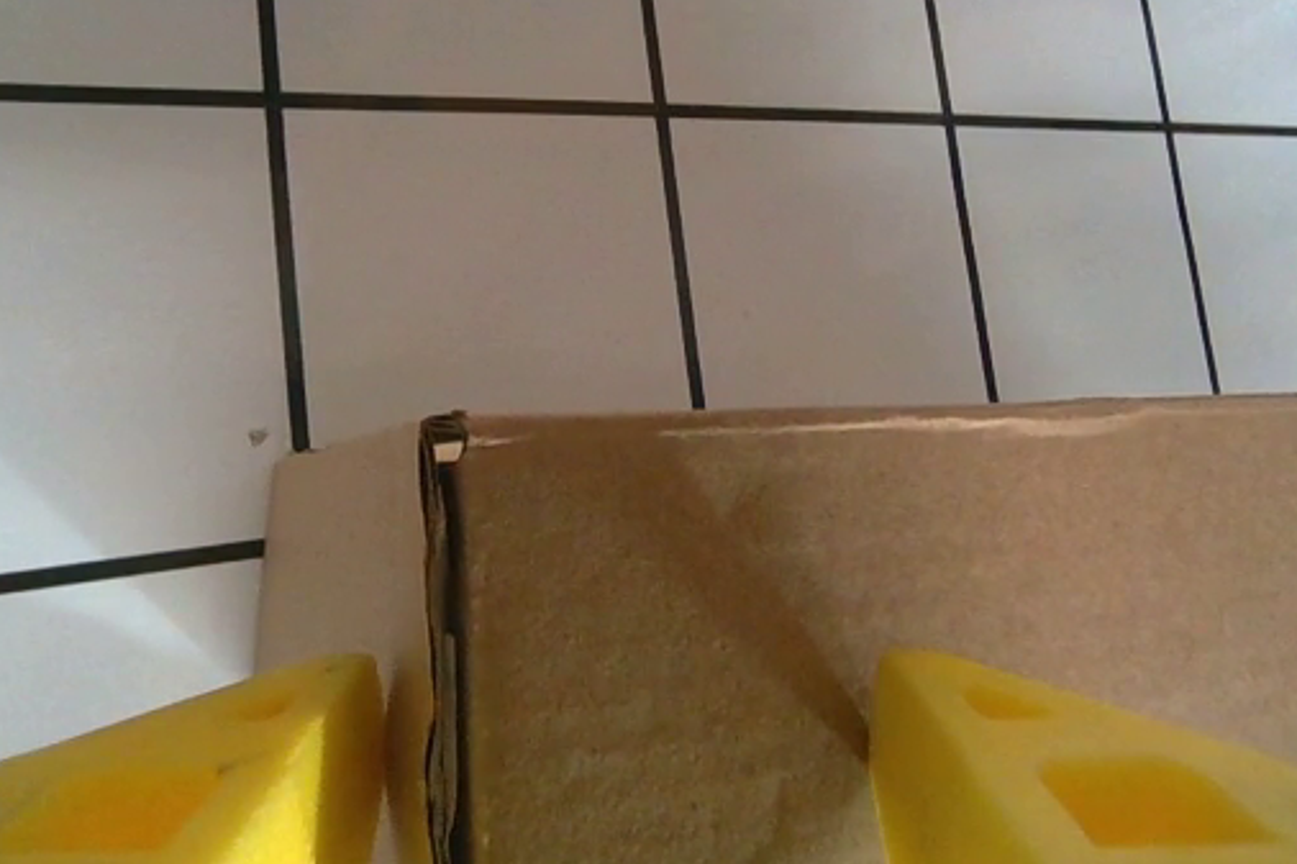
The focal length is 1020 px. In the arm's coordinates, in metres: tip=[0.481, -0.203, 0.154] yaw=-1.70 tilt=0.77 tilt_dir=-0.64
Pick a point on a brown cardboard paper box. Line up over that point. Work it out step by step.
Brown cardboard paper box: at (660, 601)
Spot straight below the gripper: (623, 700)
Offset right in the picture ≈ -0.002 m
Offset up in the picture ≈ 0.010 m
Picture right, in the arm's axes = (cos(yaw), sin(yaw)) = (cos(-1.70), sin(-1.70)) = (-0.129, -0.992)
Picture up, in the arm's axes = (-sin(yaw), cos(yaw)) = (0.992, -0.129)
Move = offset right × picture right + offset up × picture up = -0.002 × (-0.129, -0.992) + 0.010 × (0.992, -0.129) = (0.010, 0.001) m
New position = tip + move = (0.481, -0.203) + (0.010, 0.001) = (0.491, -0.202) m
Distance to move = √(0.010² + 0.001²) = 0.010 m
Lined up already (within 0.02 m)? 0.010 < 0.02, so yes
